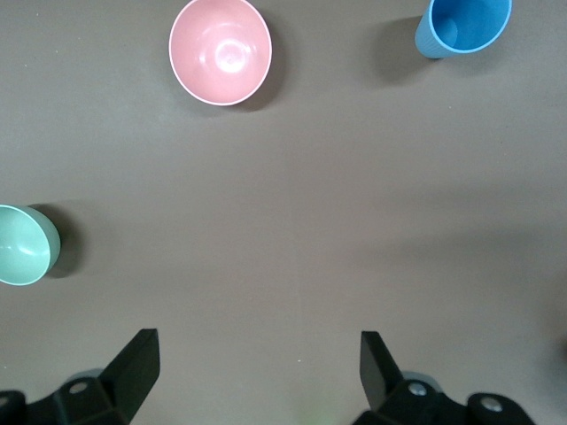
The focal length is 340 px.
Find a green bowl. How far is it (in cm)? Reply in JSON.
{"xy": [30, 243], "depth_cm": 58.5}
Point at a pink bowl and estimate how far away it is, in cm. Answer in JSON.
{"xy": [219, 37], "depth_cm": 47.1}
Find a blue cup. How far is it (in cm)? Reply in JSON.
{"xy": [455, 27], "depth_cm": 45.0}
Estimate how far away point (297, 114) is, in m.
0.50
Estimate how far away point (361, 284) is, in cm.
55.2
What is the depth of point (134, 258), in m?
0.58
